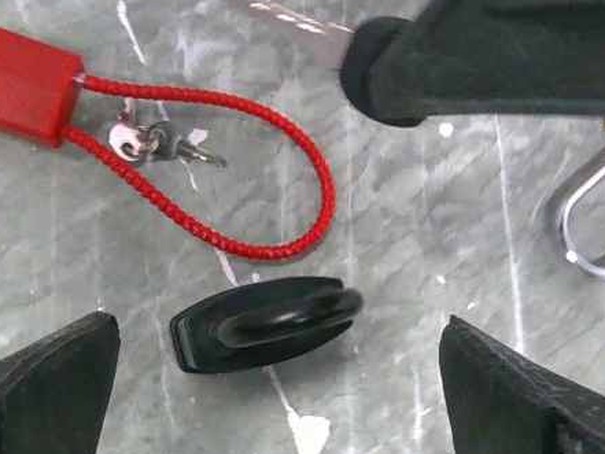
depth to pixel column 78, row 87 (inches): 8.7
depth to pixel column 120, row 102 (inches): 9.1
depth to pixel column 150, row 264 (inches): 8.8
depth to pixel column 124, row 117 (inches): 8.9
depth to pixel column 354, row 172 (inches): 10.0
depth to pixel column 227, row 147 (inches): 9.5
